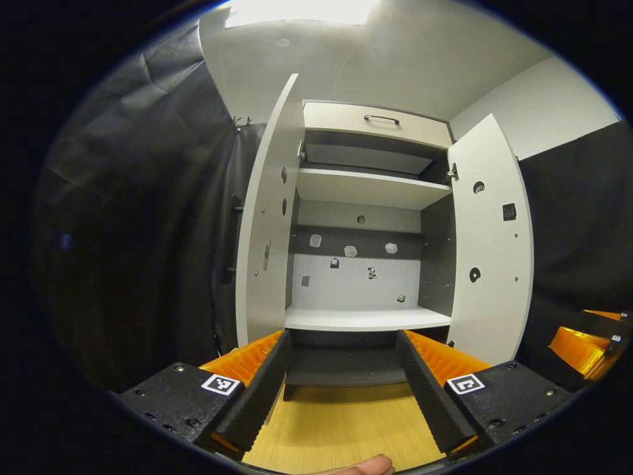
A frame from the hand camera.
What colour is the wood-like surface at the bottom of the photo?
Light yellowish tan
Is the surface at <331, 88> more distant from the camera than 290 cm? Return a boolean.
false
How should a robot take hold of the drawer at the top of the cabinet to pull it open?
Grip the dark handle on its front and pull it straight outward.
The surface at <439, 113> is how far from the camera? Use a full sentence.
Judging by eye, the surface at <439, 113> is 147.5 cm from the camera.
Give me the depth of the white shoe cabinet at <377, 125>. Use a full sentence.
Looking through the camera, the white shoe cabinet at <377, 125> is about 52.9 cm away.
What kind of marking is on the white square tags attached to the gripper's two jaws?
Each tag has a black-and-white blocky square pattern, like a fiducial marker.
